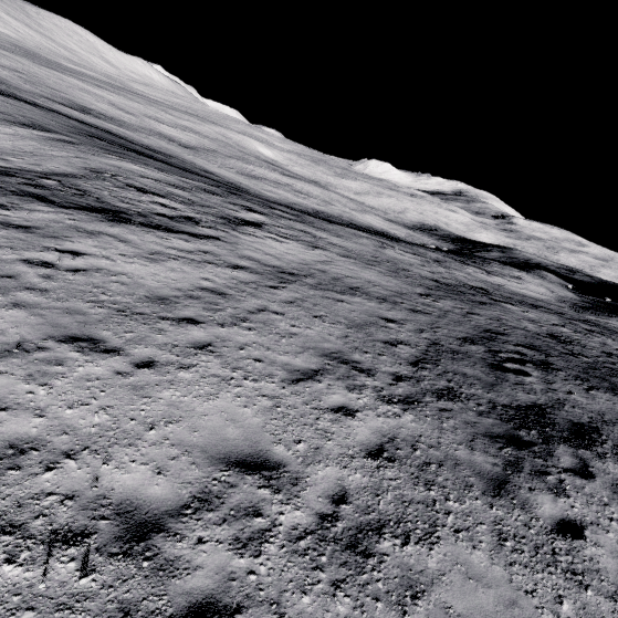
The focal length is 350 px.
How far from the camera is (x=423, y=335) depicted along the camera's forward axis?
40.1 ft

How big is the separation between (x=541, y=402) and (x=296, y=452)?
7.66 m

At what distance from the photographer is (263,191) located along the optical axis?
2362 inches

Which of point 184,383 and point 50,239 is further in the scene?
point 50,239

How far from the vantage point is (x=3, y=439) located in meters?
4.48

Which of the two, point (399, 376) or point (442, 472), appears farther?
point (399, 376)

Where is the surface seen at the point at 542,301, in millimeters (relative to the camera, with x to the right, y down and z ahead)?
(19030, -603, 29400)

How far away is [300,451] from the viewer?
584cm

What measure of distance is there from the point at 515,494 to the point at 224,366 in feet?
19.1

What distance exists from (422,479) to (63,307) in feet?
25.4

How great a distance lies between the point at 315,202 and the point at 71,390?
71.3 metres

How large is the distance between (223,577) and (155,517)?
42.8 inches

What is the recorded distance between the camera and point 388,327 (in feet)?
38.8

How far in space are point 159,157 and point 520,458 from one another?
44085 mm

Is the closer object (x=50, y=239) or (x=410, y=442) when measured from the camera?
(x=410, y=442)

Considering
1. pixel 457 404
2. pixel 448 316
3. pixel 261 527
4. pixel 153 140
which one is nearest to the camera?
pixel 261 527

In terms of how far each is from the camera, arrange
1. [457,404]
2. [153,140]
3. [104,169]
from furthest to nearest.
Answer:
[153,140] → [104,169] → [457,404]

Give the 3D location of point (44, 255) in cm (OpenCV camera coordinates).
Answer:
(-671, -134, 885)

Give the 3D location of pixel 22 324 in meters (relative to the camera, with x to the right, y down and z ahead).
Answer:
(-5.30, 0.29, 6.41)

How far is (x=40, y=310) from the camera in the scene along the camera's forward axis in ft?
22.7

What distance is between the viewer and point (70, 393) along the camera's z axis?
17.7ft

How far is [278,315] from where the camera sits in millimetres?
10019

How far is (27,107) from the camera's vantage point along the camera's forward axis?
106 ft
